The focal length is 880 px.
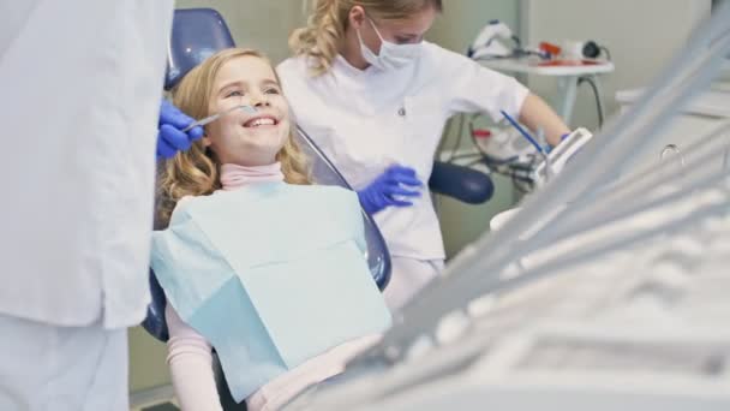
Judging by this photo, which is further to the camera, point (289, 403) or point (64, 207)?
point (289, 403)

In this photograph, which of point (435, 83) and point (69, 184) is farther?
point (435, 83)

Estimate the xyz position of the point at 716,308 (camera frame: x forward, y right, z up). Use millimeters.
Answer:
(398, 159, -47)

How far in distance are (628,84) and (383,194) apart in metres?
1.10

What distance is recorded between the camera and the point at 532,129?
7.06ft

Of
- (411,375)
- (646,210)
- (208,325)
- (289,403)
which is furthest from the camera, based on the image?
(208,325)

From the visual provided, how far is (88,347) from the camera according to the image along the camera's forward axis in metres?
1.09

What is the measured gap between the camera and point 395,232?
2.05 metres

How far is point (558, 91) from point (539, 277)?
7.82ft

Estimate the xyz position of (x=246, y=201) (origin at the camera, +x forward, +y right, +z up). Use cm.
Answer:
(151, -20, 1)

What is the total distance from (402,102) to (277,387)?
96 cm

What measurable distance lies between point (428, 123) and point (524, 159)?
1.91 feet

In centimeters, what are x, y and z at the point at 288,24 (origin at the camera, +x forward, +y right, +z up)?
(294, -25, 60)

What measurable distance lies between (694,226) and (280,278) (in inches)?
37.9

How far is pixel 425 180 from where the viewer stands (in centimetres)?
208

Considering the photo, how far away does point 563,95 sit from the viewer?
8.71 feet

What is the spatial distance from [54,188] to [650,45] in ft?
6.71

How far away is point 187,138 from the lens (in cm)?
142

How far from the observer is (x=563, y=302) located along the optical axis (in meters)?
0.46

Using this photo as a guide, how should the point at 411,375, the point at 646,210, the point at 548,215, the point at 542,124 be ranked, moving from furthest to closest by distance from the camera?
the point at 542,124
the point at 548,215
the point at 646,210
the point at 411,375

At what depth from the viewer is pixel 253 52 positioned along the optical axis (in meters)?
1.68

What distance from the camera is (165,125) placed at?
1.42 m
